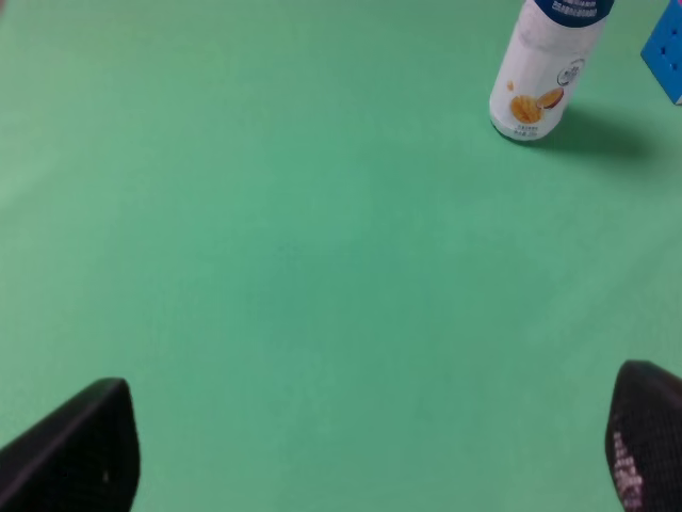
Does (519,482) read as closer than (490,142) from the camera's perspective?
Yes

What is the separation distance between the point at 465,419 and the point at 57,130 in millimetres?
325

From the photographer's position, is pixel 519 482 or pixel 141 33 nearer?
pixel 519 482

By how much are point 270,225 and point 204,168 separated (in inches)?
2.52

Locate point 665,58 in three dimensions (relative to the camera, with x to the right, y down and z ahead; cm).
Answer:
(24.1, -14.4, 48.5)

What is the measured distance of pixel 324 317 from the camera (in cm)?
38.2

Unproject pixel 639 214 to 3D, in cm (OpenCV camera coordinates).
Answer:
(19.8, -2.5, 43.1)

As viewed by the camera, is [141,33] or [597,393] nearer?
[597,393]

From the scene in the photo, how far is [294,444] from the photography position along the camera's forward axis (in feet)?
1.124

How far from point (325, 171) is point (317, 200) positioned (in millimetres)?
25

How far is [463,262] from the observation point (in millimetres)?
405

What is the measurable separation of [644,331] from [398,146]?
19.5 centimetres

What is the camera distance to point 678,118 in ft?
1.567

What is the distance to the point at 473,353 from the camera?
37.4 cm

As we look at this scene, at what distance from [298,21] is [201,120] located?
123 millimetres

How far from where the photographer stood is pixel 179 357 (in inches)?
14.35

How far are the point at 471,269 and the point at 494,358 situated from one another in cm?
5.9

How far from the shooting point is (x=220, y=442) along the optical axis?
341mm

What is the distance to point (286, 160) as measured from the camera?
1.445ft

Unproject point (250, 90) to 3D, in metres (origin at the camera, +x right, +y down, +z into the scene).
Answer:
(-0.064, -0.118, 0.471)

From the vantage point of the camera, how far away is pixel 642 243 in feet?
1.376
